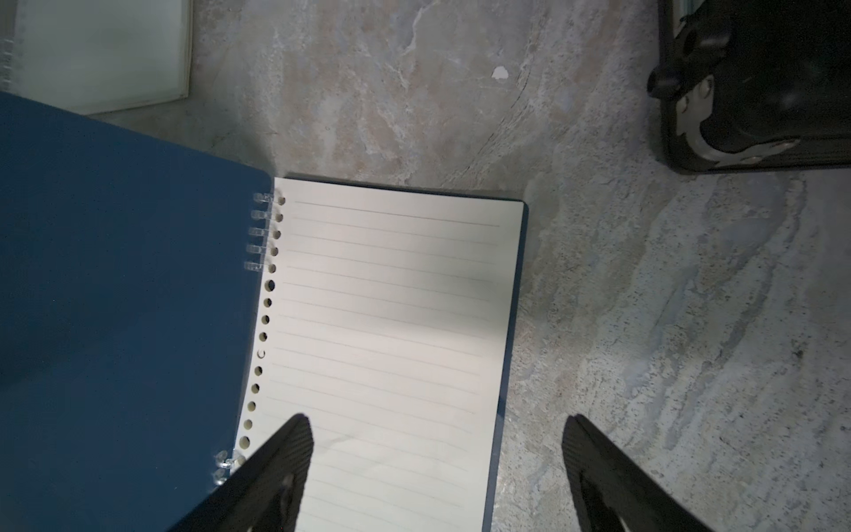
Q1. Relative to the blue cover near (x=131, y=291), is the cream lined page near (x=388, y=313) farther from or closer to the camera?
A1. Farther.

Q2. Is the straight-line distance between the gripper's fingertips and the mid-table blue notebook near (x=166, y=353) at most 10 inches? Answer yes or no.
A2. Yes.

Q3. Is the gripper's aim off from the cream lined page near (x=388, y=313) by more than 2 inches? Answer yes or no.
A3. No.

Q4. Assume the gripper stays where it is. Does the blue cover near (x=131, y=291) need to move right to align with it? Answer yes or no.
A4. Yes.

